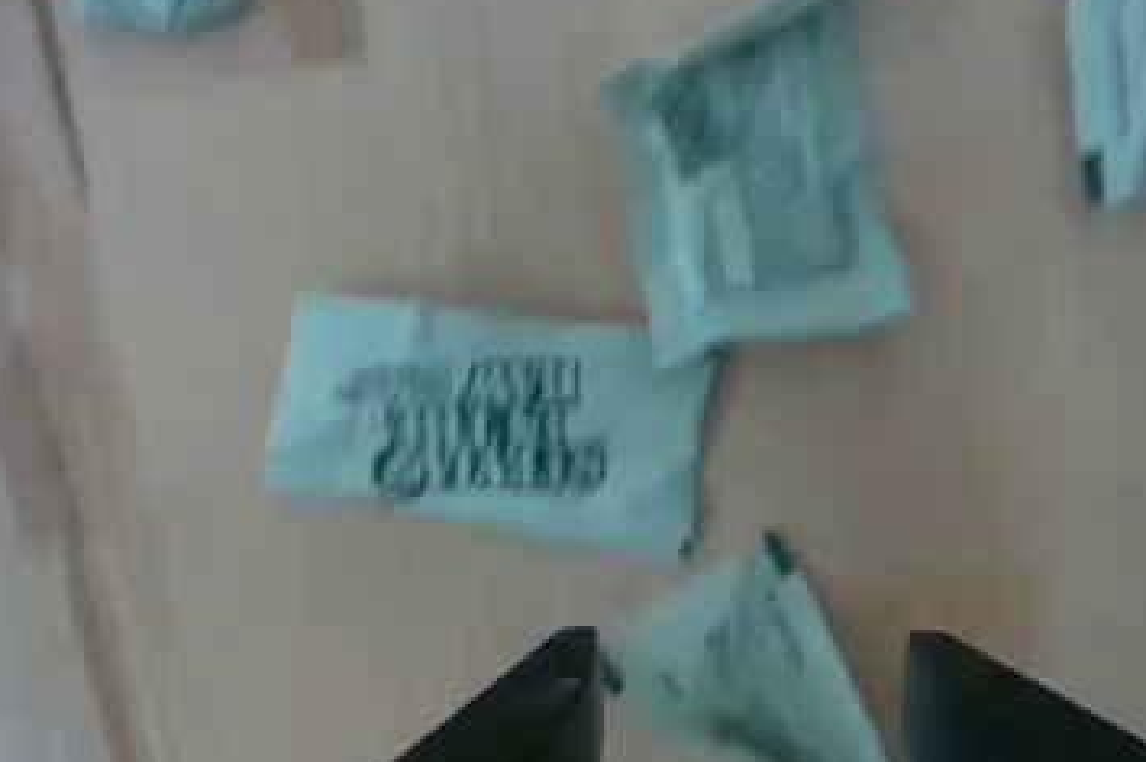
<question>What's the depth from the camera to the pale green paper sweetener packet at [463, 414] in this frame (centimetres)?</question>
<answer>14.5 centimetres.</answer>
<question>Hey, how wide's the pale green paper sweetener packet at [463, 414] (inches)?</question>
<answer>1.2 inches.</answer>
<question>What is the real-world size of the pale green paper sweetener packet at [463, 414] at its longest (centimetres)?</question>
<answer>6.0 centimetres.</answer>
